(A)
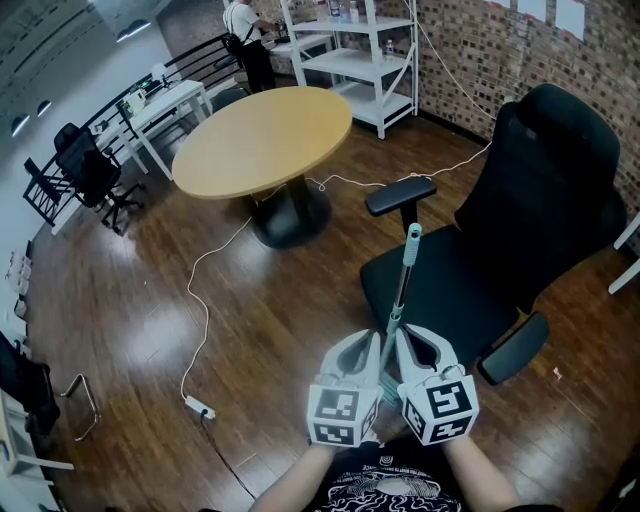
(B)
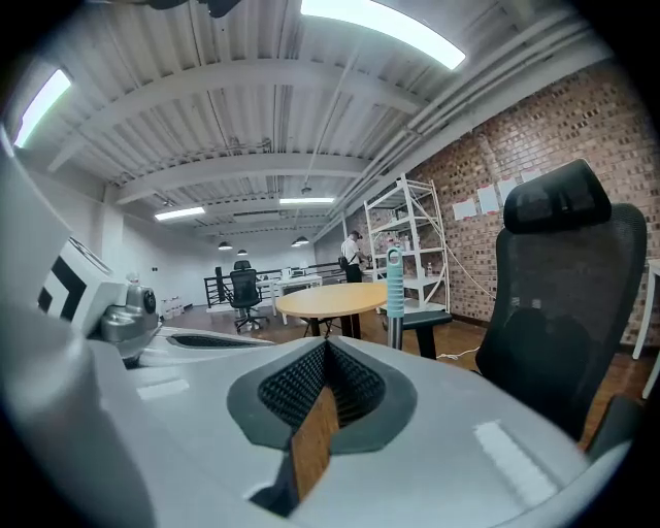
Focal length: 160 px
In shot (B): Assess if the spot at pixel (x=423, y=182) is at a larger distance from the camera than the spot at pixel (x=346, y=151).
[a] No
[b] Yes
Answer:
[a] No
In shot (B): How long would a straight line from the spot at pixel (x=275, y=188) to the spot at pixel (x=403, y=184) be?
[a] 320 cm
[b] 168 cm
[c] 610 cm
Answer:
[a] 320 cm
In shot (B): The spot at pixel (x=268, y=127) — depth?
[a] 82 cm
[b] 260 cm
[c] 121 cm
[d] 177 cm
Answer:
[d] 177 cm
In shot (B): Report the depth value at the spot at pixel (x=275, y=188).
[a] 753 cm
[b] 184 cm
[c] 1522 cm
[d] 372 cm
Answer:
[d] 372 cm
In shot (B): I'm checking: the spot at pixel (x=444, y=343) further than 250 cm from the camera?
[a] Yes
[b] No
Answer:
[b] No
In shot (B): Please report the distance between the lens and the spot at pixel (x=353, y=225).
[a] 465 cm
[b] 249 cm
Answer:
[a] 465 cm
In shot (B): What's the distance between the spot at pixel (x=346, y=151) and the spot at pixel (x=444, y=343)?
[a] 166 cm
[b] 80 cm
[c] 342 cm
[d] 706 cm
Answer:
[c] 342 cm
